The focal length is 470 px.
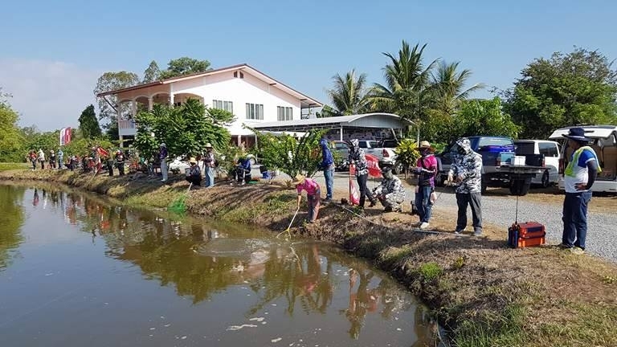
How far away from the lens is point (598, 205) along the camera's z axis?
11.6 meters

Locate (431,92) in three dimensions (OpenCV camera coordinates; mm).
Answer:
(7303, -4782, 27547)

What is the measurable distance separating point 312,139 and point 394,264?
6.10 m

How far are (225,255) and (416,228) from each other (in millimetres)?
3906

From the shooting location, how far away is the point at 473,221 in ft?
25.3

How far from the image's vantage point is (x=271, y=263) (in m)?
8.92

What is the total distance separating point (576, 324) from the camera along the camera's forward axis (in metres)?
4.53

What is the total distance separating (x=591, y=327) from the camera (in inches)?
174

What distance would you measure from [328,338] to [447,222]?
431 cm

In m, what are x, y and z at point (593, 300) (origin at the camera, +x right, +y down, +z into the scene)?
(3.05, 1.35, 4.98)

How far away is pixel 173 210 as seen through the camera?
15469mm

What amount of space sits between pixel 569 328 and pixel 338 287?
3673 millimetres

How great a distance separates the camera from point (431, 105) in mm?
26703

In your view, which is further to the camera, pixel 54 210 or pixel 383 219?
pixel 54 210

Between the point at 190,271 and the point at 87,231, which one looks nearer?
the point at 190,271

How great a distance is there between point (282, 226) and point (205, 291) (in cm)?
434

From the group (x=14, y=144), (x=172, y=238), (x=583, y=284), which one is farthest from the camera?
(x=14, y=144)

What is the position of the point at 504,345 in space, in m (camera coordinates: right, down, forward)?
(1.93, 1.69, 4.56)

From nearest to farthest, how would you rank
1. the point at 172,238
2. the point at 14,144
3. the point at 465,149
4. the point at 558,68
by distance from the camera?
the point at 465,149, the point at 172,238, the point at 558,68, the point at 14,144

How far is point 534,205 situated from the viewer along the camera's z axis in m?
11.8

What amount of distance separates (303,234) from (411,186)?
635cm

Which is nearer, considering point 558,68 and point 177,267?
point 177,267

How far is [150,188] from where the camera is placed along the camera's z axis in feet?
59.7
